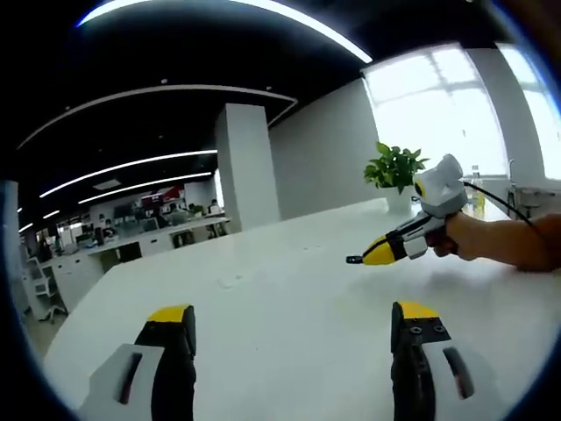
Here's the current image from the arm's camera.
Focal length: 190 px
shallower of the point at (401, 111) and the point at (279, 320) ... the point at (279, 320)
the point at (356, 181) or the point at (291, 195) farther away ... the point at (291, 195)
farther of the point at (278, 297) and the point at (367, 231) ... the point at (367, 231)
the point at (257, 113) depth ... 2.66 m
